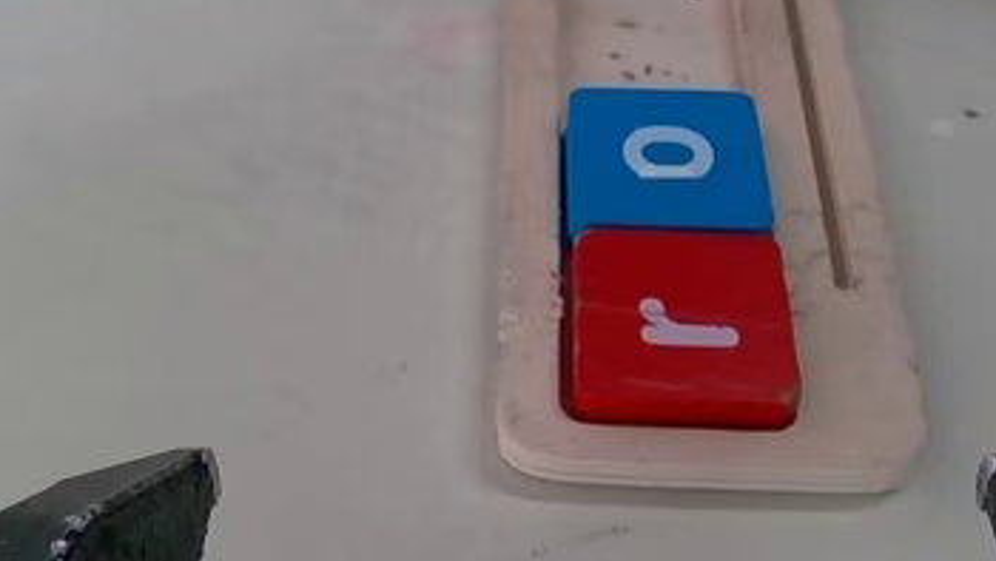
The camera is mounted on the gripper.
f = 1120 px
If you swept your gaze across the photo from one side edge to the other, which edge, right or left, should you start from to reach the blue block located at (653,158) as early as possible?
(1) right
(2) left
(1)

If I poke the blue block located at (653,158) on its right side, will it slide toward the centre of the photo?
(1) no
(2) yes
(2)

